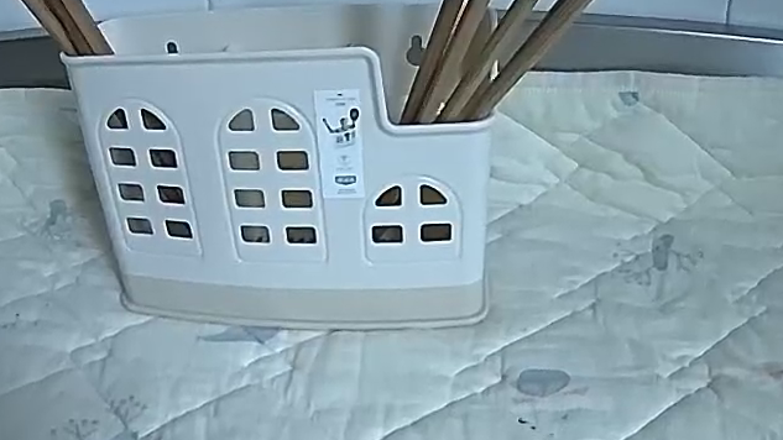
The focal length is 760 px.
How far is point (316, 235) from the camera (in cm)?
35.1
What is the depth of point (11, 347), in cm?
36.7
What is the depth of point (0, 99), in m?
0.49
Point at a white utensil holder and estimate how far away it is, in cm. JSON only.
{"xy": [260, 179], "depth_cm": 33.7}
